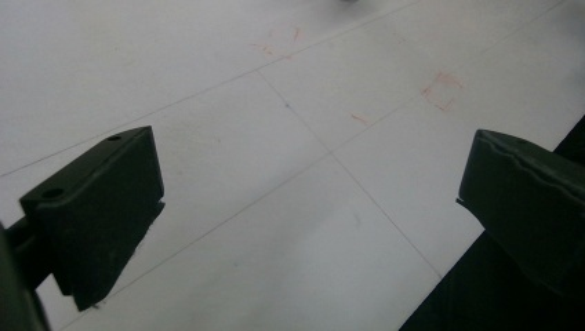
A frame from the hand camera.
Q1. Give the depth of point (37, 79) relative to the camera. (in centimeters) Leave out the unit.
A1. 20.1

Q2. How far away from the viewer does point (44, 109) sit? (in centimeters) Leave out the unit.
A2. 19.1

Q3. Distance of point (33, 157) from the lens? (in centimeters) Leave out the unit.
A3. 17.5

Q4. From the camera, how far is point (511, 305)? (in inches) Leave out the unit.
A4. 7.2

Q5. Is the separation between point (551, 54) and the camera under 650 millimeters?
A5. Yep

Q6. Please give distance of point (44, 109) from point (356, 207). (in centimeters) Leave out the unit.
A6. 21.2

